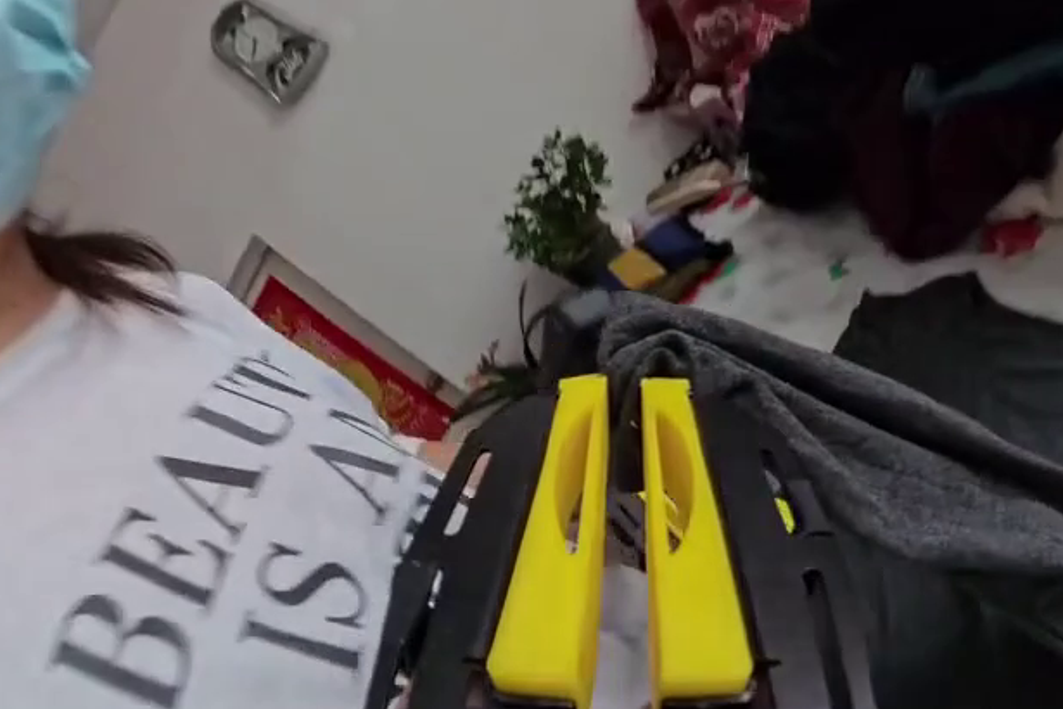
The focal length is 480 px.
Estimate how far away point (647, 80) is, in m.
1.79
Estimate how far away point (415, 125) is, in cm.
175.9
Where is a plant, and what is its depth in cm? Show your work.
Position in the image: (555, 215)
Endpoints: (538, 265), (586, 140)
Size in pixels = √((586 - 538)² + (265 - 140)²) = 134 px
Physical size ≈ 42.4 cm
Distance from the camera = focal length · physical size / size in pixels = 480 · 42.4 / 134 = 151.9 cm
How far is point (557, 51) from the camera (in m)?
1.70
